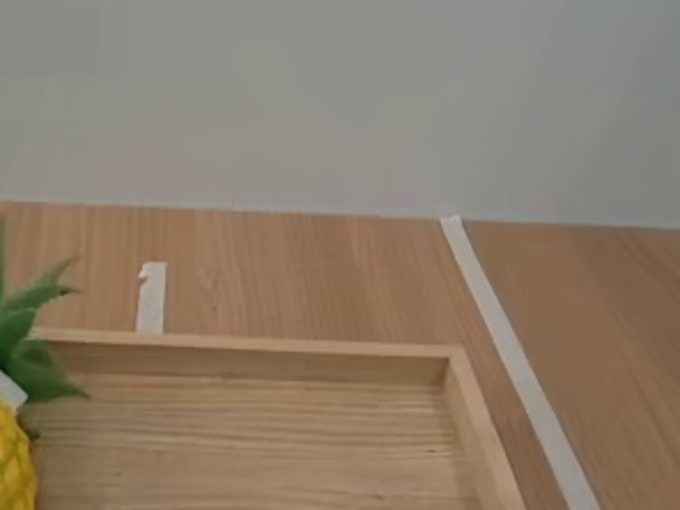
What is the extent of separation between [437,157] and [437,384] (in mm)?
168

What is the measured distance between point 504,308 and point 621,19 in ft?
0.52

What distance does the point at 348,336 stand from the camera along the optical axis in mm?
409

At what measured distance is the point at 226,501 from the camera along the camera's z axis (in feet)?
0.99

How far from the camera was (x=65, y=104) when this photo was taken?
45.4cm

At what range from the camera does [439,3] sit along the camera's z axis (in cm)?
45.5

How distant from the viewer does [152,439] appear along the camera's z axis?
0.32 m

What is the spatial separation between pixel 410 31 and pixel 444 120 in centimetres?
5.3

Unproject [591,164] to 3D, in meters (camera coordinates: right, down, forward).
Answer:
(0.137, -0.049, 0.515)

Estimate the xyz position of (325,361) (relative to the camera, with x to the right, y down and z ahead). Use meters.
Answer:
(-0.007, 0.043, 0.359)

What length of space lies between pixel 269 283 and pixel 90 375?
0.12 metres

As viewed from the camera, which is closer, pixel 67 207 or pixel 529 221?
pixel 67 207

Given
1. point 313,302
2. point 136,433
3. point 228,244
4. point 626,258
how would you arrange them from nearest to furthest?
point 136,433
point 313,302
point 228,244
point 626,258

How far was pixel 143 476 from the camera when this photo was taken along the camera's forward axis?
0.998 feet

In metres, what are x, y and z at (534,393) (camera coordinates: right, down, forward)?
(0.082, 0.060, 0.390)

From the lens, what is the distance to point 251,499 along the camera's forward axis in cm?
30.3

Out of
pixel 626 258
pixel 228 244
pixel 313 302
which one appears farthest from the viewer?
pixel 626 258

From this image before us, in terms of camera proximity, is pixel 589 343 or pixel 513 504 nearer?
pixel 513 504

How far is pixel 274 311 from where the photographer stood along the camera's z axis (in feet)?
1.37

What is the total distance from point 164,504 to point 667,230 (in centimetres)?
36.0

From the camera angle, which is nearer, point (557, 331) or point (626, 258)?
point (557, 331)

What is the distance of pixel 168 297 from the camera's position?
0.42 m

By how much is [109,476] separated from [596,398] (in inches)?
8.32
